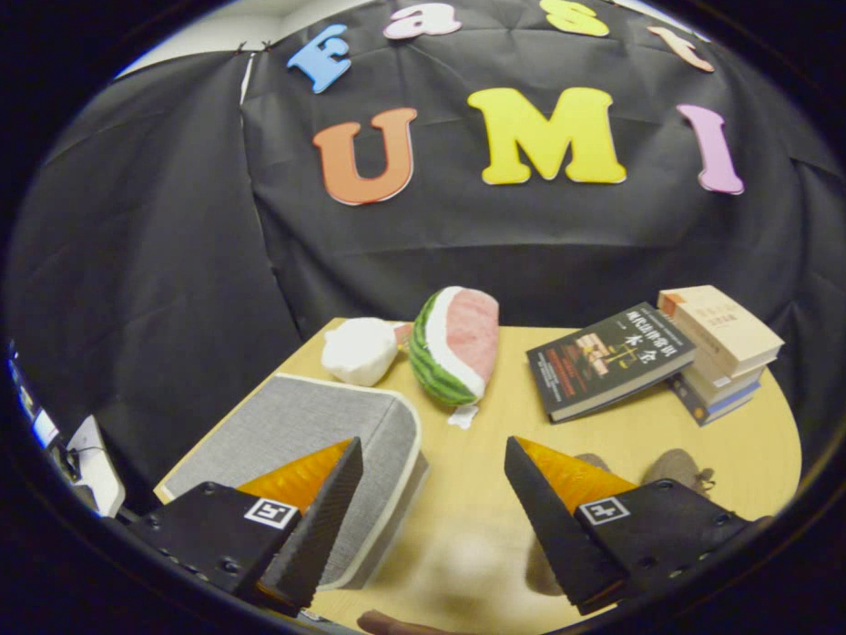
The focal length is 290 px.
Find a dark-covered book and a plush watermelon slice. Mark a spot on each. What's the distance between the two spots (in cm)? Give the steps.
Dark-covered book: at (611, 356), depth ≈ 41.3 cm
Plush watermelon slice: at (455, 348), depth ≈ 44.7 cm
Gap in the image plane ≈ 25.3 cm
Depth gap = 44.7 - 41.3 = 3.4 cm
Straight-line distance = √(gap in the image plane² + depth gap²) = √(25.3² + 3.4²) = 25.5 cm
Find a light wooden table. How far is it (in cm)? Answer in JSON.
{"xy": [479, 488], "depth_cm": 31.6}
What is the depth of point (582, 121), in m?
0.49
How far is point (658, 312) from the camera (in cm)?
42.9
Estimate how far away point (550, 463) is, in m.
0.11
